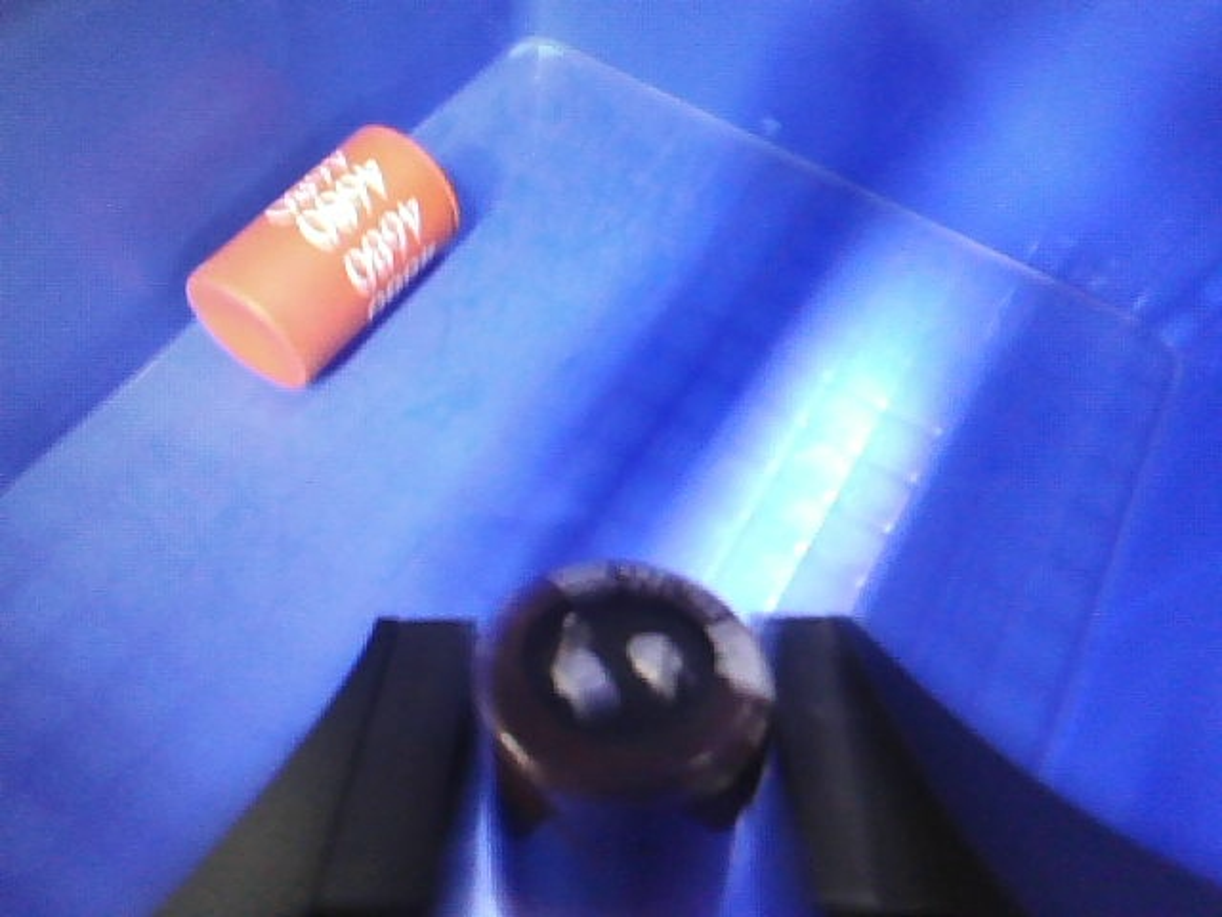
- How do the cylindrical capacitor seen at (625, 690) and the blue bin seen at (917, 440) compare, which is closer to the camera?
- The closer one is the cylindrical capacitor.
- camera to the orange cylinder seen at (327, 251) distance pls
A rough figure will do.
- Estimated at 31 cm.
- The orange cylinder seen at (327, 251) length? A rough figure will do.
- That's around 9 cm.
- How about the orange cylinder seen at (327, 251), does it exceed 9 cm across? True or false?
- false
